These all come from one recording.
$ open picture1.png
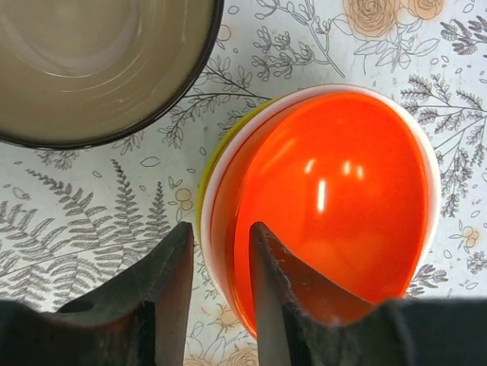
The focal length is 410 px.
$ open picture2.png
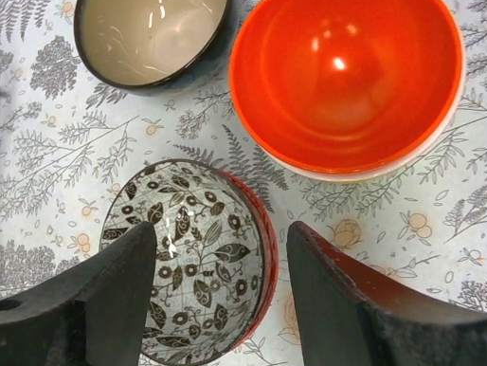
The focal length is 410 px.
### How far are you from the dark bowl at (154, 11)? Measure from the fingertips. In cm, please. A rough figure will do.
23

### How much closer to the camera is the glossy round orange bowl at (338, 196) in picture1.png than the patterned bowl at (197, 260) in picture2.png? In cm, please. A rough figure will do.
9

